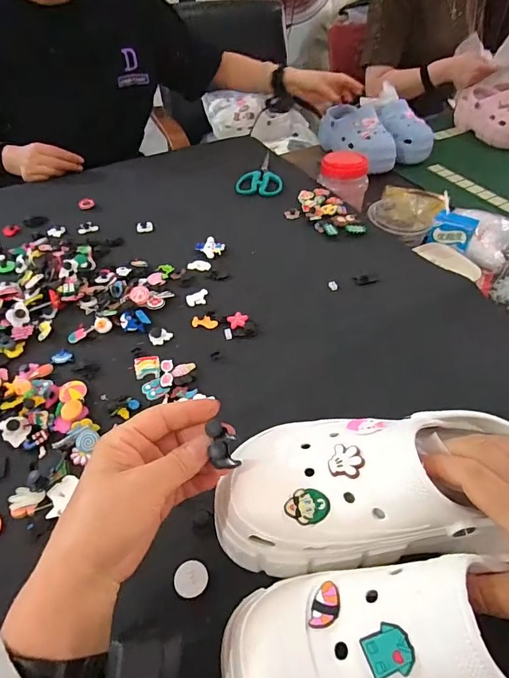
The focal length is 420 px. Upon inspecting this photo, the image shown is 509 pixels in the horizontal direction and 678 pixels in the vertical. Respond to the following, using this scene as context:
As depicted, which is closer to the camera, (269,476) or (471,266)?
(269,476)

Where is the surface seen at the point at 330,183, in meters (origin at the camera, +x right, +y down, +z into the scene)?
(0.149, -0.304, 0.820)

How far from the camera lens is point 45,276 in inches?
22.06

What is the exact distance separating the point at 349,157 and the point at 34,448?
708 mm

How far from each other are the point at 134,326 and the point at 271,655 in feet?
1.233

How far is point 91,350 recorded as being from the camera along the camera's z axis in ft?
1.621

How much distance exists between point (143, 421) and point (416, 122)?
110.7 cm

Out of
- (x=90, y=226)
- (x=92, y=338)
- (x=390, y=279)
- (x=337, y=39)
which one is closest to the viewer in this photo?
(x=92, y=338)

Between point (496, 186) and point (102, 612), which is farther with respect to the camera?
point (496, 186)

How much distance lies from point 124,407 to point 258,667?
0.273 m

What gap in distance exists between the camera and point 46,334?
0.506 metres

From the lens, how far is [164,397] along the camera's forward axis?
0.443 m

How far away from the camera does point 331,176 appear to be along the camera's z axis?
2.654ft

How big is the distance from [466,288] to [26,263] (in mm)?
617

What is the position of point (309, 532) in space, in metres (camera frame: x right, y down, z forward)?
(0.036, 0.126, 0.273)

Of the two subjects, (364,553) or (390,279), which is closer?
(364,553)

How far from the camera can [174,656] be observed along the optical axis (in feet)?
0.708

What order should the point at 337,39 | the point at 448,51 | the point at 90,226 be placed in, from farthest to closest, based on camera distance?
the point at 337,39
the point at 448,51
the point at 90,226

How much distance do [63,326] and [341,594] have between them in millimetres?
428

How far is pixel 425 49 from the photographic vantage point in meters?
1.351

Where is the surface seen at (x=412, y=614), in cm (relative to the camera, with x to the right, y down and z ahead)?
(8.4, 14.6, 22.2)

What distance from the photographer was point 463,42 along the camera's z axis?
132.4cm

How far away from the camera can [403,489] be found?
0.262 metres
